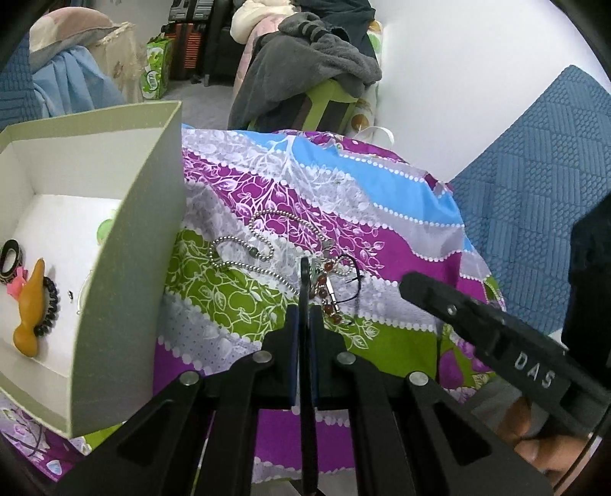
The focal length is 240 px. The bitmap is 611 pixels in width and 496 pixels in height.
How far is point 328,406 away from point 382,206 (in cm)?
28.4

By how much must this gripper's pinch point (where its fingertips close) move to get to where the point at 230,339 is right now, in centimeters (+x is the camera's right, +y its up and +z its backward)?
(-5.3, -3.0, -2.8)

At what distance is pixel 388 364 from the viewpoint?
0.195 m

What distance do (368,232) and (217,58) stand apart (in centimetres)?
141.3

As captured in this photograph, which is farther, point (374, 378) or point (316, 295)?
point (316, 295)

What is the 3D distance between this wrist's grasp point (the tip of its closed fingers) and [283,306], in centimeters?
5.9

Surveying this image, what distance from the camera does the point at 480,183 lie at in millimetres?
330

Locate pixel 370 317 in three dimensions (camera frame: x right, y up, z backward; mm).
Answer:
(66, -64, -217)

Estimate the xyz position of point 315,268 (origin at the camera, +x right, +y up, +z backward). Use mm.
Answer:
(12, -15, -221)

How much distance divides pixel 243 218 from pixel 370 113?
2.367 feet

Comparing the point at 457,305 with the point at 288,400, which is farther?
the point at 457,305

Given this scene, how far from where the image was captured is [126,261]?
3.25 inches

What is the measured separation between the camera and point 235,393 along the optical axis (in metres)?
0.060

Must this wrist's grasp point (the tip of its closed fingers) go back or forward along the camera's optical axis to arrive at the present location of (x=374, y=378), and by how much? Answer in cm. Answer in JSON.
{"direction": "back", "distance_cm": 6.4}

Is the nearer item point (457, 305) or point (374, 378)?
point (374, 378)

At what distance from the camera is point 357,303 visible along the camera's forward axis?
21.9 cm

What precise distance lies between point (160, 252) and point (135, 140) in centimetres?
8.5

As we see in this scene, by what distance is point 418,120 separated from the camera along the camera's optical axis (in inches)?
21.23

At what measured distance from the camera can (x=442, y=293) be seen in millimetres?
106

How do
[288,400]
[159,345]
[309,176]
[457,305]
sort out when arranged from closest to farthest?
1. [288,400]
2. [457,305]
3. [159,345]
4. [309,176]

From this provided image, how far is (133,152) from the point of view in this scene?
13.2cm

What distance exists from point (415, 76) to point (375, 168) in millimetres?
527

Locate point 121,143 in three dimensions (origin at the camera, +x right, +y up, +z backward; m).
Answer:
(-0.134, 0.080, -0.121)

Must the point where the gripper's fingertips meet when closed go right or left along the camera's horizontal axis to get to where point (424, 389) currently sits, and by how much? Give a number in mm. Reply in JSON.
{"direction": "right", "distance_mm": 39}

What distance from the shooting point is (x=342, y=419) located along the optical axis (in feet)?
0.494

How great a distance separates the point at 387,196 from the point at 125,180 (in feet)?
1.033

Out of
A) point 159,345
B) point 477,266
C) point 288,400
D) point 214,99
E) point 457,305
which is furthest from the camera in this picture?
point 214,99
